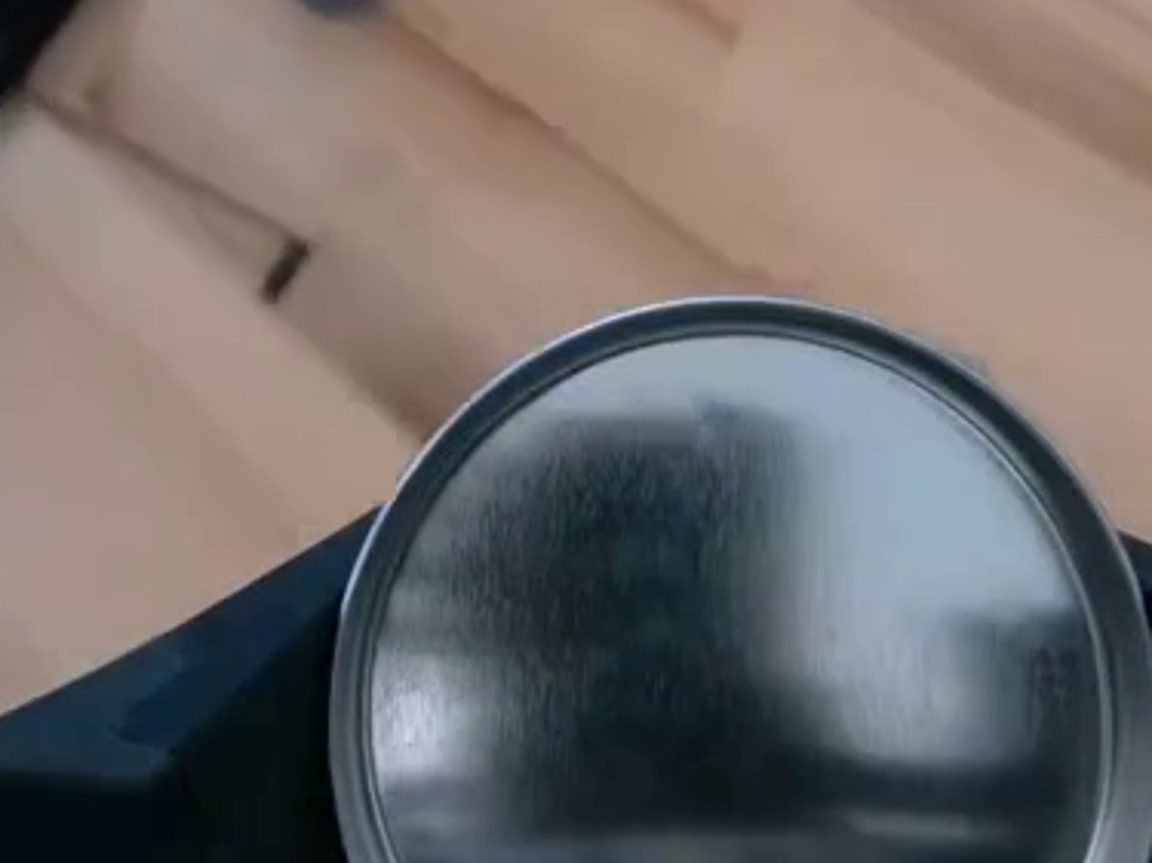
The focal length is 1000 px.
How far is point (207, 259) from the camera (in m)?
0.291
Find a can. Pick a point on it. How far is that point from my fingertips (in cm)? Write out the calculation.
Where the fingertips would meet: pixel (731, 543), depth ≈ 10.9 cm
Can: pixel (748, 683), depth ≈ 8.1 cm
Ahead = object depth - fingertip depth = 8.1 - 10.9 = -2.8 cm
Right of the fingertips ≈ -0.1 cm
Down from the fingertips ≈ 0.7 cm
Total distance = √(ahead² + right² + down²) = √((-2.8)² + (-0.1)² + 0.7²) = 2.9 cm
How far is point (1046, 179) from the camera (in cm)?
36.7
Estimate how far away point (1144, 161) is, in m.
0.358
